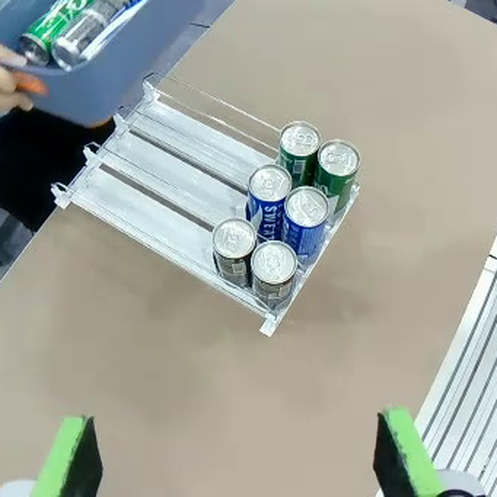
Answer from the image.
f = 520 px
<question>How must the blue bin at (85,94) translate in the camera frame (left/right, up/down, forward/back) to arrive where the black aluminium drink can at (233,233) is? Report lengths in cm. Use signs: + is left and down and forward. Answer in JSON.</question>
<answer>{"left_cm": -16, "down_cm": 15, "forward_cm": 7}</answer>
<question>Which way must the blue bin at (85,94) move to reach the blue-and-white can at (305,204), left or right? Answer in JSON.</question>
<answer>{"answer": "right"}</answer>
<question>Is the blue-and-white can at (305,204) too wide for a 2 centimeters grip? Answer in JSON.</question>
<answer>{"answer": true}</answer>
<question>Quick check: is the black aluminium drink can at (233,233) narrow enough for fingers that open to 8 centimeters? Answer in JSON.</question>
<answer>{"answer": true}</answer>
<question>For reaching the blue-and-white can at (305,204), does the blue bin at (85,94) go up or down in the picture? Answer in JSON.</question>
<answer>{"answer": "down"}</answer>
